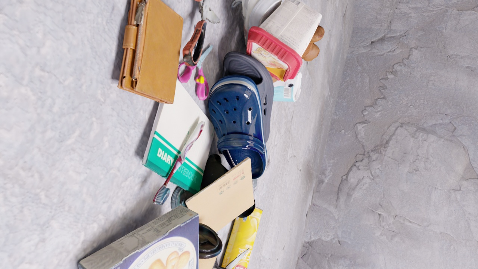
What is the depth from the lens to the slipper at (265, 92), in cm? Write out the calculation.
Opposite edges: (224, 56), (270, 129)
Real size parallel to the image plane ≈ 18.6 cm
Apparent size = sqrt((270 - 224)^2 + (129 - 56)^2) = 86 px
Focal length ≈ 340 px
Distance from the camera = focal length * real size / apparent size = 340 * 18.6 / 86 = 73.5 cm
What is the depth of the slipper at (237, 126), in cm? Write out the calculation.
Opposite edges: (240, 75), (252, 178)
Real size parallel to the image plane ≈ 20.5 cm
Apparent size = sqrt((252 - 240)^2 + (178 - 75)^2) = 104 px
Distance from the camera = focal length * real size / apparent size = 340 * 20.5 / 104 = 67.0 cm
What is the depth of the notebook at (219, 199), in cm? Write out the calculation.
Opposite edges: (186, 204), (250, 159)
Real size parallel to the image plane ≈ 16.4 cm
Apparent size = sqrt((250 - 186)^2 + (204 - 159)^2) = 78 px
Distance from the camera = focal length * real size / apparent size = 340 * 16.4 / 78 = 71.5 cm
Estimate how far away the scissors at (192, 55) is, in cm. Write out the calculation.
Opposite edges: (204, 20), (199, 99)
Real size parallel to the image plane ≈ 14.0 cm
Apparent size = sqrt((204 - 199)^2 + (99 - 20)^2) = 79 px
Distance from the camera = focal length * real size / apparent size = 340 * 14.0 / 79 = 60.3 cm
